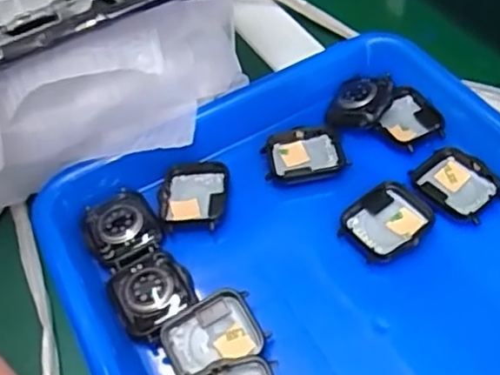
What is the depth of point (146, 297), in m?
0.324
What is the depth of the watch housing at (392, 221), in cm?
34.5
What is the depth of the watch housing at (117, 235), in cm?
35.7
